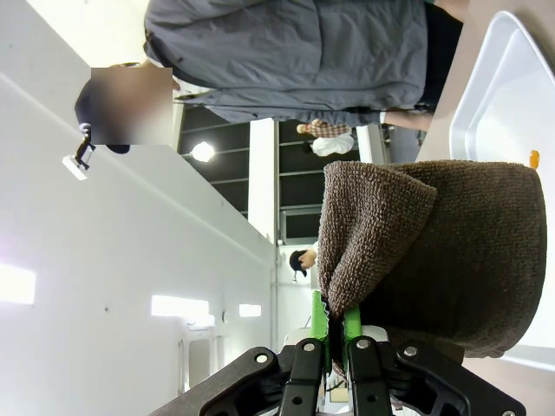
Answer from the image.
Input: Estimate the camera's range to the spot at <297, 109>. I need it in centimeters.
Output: 71
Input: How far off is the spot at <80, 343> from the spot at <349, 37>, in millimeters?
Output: 2036
